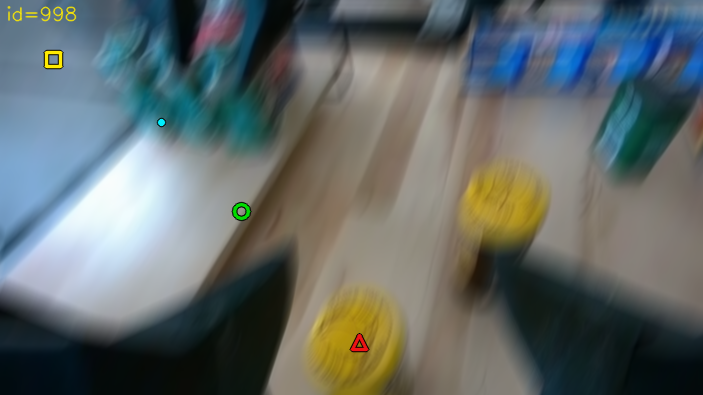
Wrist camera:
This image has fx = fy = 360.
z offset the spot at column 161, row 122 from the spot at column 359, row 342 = 8.8 inches.
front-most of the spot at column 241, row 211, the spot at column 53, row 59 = The spot at column 241, row 211.
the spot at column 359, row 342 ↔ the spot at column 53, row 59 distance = 158.2 inches.
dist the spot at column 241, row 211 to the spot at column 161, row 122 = 6.2 inches.
